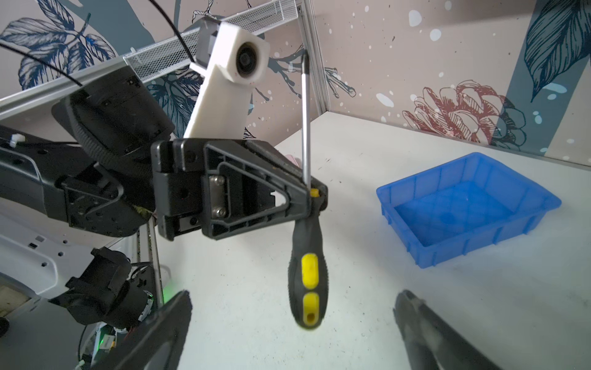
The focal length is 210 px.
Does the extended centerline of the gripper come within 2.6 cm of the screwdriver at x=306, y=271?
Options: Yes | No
Yes
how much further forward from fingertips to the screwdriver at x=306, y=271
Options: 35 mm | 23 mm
23 mm
